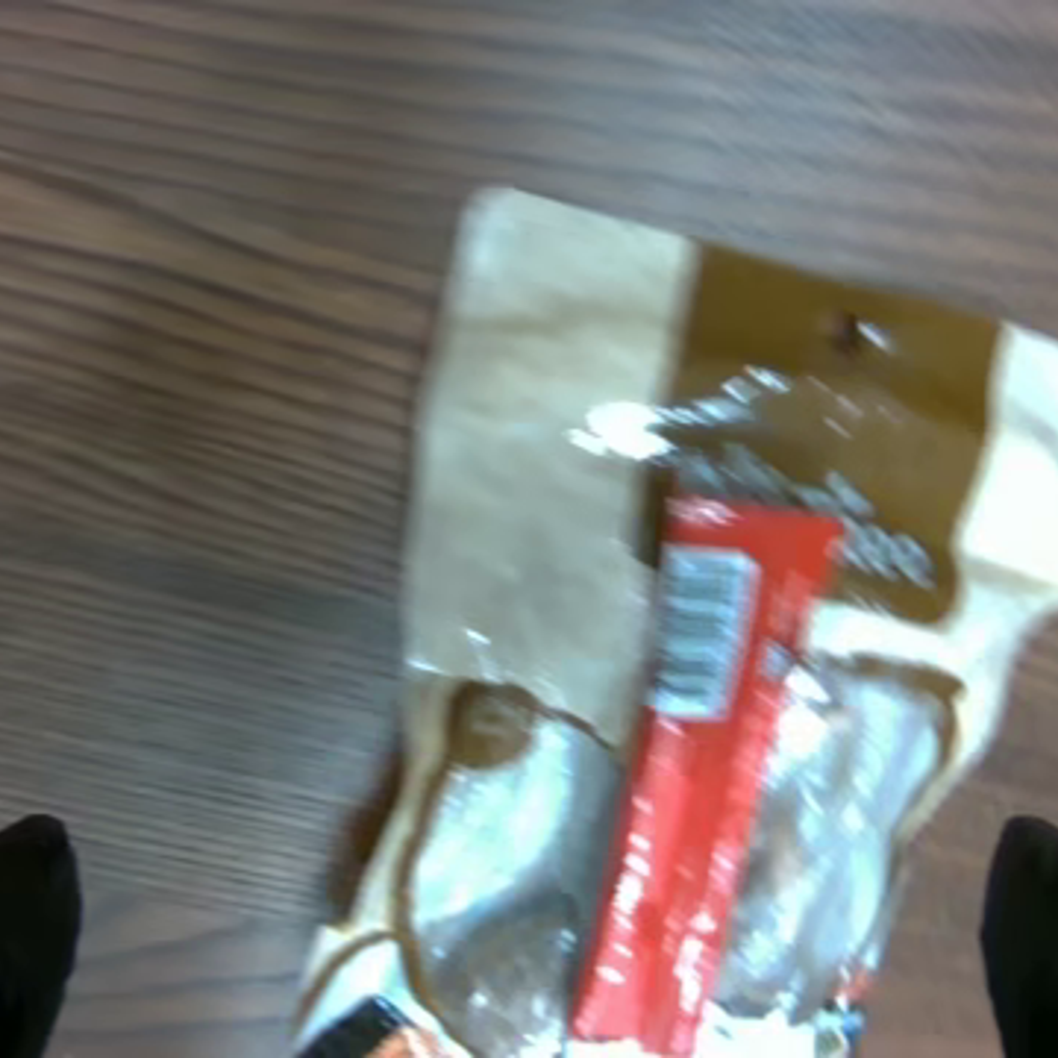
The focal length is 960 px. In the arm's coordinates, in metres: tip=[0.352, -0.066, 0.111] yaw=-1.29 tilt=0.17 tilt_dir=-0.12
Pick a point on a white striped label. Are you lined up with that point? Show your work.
White striped label: at (706, 624)
Spot straight below the gripper: (479, 548)
Error right in the picture ≈ 0.042 m
Error up in the picture ≈ -0.009 m
Picture right, in the arm's axes = (cos(yaw), sin(yaw)) = (cos(-1.29), sin(-1.29)) = (0.277, -0.961)
Picture up, in the arm's axes = (-sin(yaw), cos(yaw)) = (0.961, 0.277)
Move = error right × picture right + error up × picture up = 0.042 × (0.277, -0.961) + (-0.009) × (0.961, 0.277) = (0.003, -0.043) m
New position = tip + move = (0.352, -0.066) + (0.003, -0.043) = (0.355, -0.109) m
Length of the move = √(0.003² + (-0.043)²) = 0.043 m
Lined up (within 0.02 m)? 0.043 ≥ 0.02, so no
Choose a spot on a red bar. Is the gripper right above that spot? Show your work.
Red bar: at (706, 739)
Spot straight below the gripper: (479, 548)
Error right in the picture ≈ 0.044 m
Error up in the picture ≈ -0.032 m
Picture right, in the arm's axes = (cos(yaw), sin(yaw)) = (cos(-1.29), sin(-1.29)) = (0.277, -0.961)
Picture up, in the arm's axes = (-sin(yaw), cos(yaw)) = (0.961, 0.277)
Move = error right × picture right + error up × picture up = 0.044 × (0.277, -0.961) + (-0.032) × (0.961, 0.277) = (-0.019, -0.051) m
New position = tip + move = (0.352, -0.066) + (-0.019, -0.051) = (0.333, -0.117) m
Length of the move = √((-0.019)² + (-0.051)²) = 0.054 m
Lined up (within 0.02 m)? 0.054 ≥ 0.02, so no
